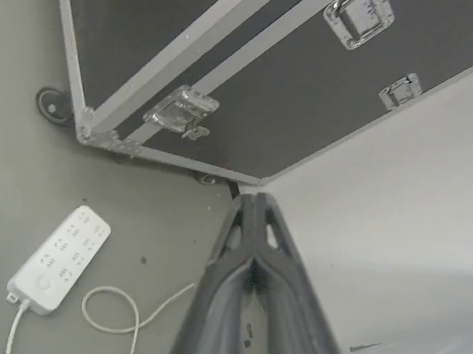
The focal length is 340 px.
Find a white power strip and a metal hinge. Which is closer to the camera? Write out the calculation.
White power strip: at (41, 284), depth ≈ 64.2 cm
Metal hinge: at (185, 107), depth ≈ 77.3 cm
Compare the depths: 64.2 < 77.3
Closer: white power strip
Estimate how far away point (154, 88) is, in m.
0.74
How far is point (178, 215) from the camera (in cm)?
110.8
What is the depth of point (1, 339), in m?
0.57
